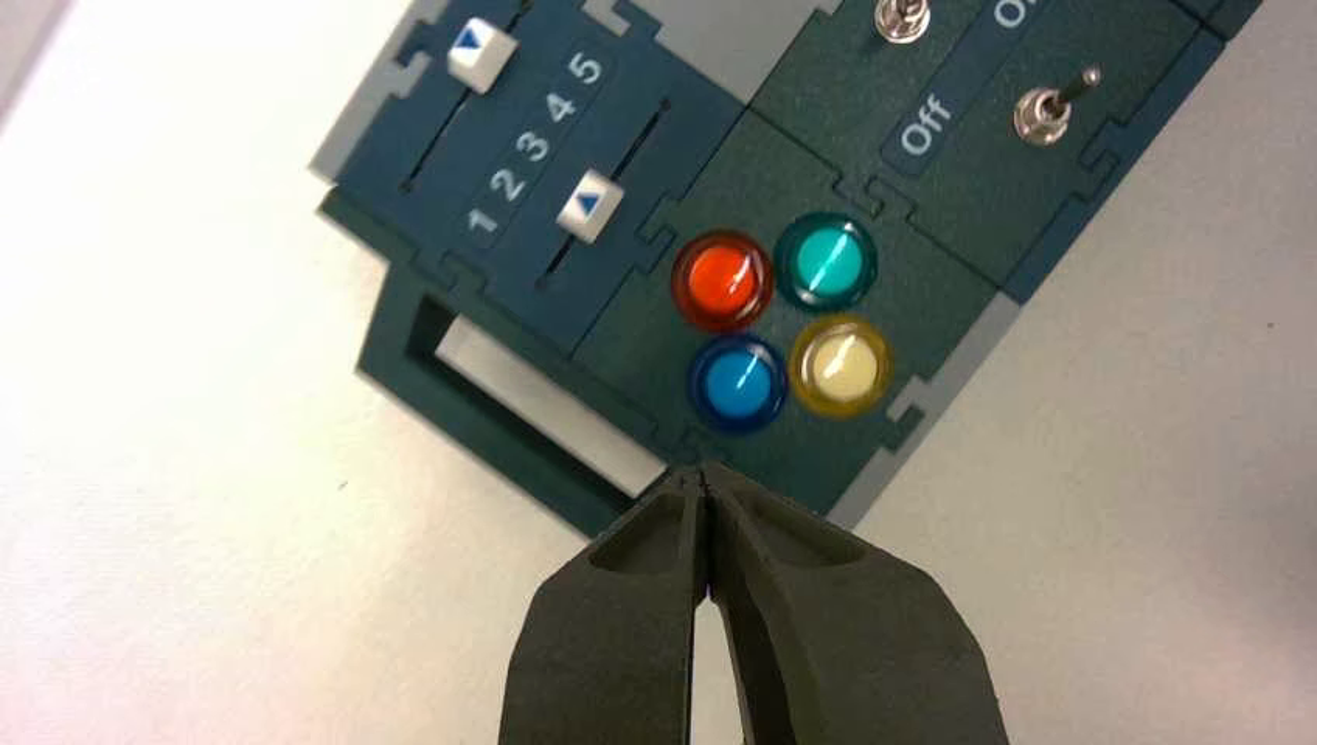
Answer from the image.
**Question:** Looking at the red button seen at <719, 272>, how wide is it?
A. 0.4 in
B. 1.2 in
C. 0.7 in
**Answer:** B

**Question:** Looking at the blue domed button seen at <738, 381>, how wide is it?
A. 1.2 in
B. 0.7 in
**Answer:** A

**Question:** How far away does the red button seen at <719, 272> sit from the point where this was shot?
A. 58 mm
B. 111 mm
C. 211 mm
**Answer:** C

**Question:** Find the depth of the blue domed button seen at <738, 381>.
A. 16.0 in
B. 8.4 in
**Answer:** B

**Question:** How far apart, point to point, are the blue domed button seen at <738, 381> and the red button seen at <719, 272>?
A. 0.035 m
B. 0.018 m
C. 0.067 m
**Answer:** A

